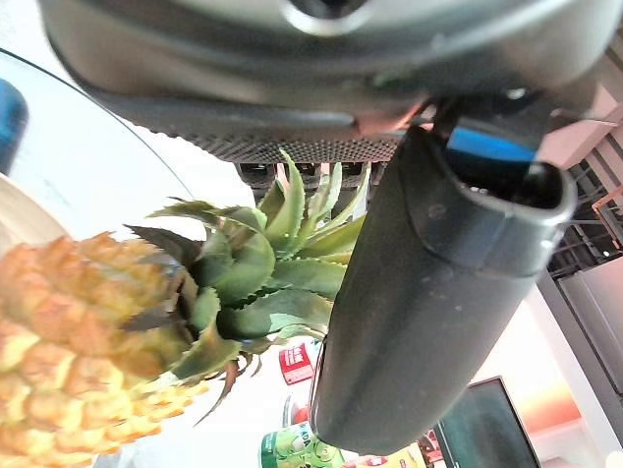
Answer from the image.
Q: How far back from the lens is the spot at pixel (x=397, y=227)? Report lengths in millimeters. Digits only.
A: 53
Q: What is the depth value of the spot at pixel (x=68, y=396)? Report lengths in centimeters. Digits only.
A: 8.4
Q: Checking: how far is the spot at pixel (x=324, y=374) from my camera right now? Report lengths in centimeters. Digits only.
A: 7.9
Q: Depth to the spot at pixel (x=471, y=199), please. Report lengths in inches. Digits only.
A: 1.7
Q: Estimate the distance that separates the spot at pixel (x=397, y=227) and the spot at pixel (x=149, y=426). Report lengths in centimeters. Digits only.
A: 10.7
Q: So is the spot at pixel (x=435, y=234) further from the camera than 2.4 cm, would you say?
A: Yep.
